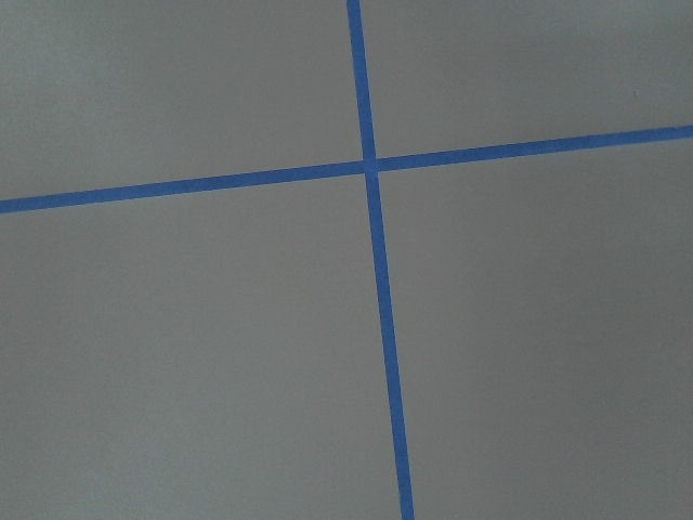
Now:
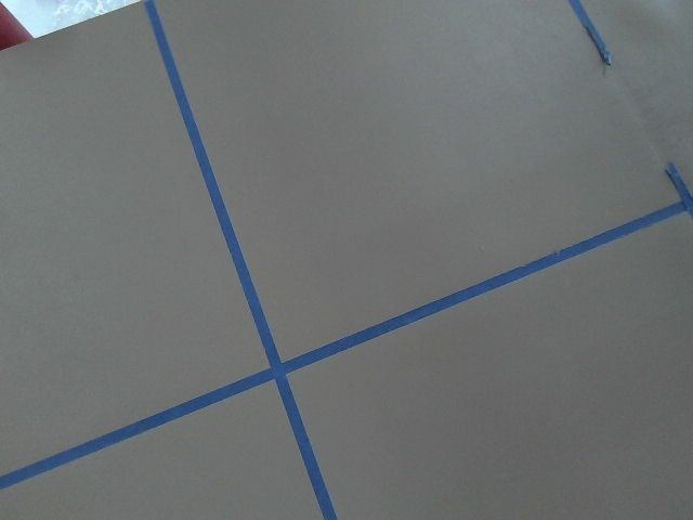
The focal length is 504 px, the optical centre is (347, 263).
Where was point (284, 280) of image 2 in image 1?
[402, 67]
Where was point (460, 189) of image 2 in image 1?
[636, 16]
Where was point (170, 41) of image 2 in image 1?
out of view
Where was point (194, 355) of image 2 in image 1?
[283, 124]
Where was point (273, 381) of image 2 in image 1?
[362, 176]
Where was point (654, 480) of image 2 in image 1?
out of view
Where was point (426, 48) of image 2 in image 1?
out of view
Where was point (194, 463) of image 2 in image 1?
[260, 235]
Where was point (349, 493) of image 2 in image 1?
[411, 309]
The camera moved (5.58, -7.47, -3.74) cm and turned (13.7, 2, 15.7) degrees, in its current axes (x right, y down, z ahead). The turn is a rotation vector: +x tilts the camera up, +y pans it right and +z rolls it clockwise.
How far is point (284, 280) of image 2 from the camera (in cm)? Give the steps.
Same point in image 1: (402, 67)
Lens distortion: small
With the camera's turn undone = (402, 67) rotated by (-13.7, -2, -15.7) degrees = (346, 190)
Shift in y = 190 - 280 = -90 px
Pixels from centre = 190 - 263 = -73 px
Depth = (focal length × move down - pixels from centre × move ahead) / shift = (504 × (-7.47) - (-73) × (-3.74)) / (-90) = (-3764.88 - 273.02) / (-90) = -4037.9 / (-90) = 44.9 cm
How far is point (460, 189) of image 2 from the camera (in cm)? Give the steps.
Same point in image 1: (636, 16)
Lens distortion: small
With the camera's turn undone = (636, 16) rotated by (-13.7, -2, -15.7) degrees = (534, 96)
Shift in y = 96 - 189 = -93 px
Pixels from centre = 96 - 263 = -167 px
Depth = (focal length × move down - pixels from centre × move ahead) / shift = (504 × (-7.47) - (-167) × (-3.74)) / (-93) = (-3764.88 - 624.58) / (-93) = -4389.46 / (-93) = 47.2 cm
